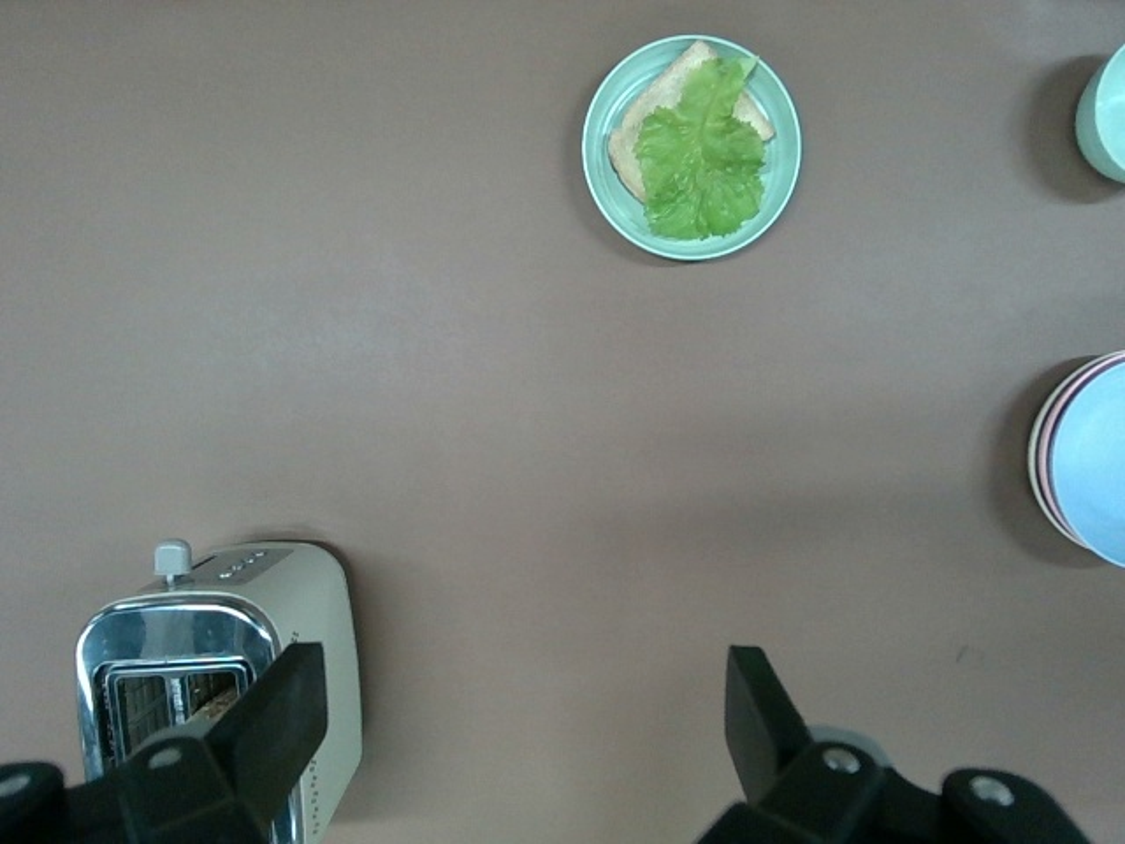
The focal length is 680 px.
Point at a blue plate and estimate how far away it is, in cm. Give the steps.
Pixel: (1087, 443)
Edge pixels: (1088, 384), (1088, 545)
Span in pixels = 545 − 384 = 161 px
True span ≈ 14.5 cm
Distance = focal length × true span / span in pixels = 680 × 14.5 / 161 = 61.2 cm
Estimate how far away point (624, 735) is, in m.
0.674
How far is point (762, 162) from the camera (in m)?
0.616
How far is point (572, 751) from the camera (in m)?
0.674
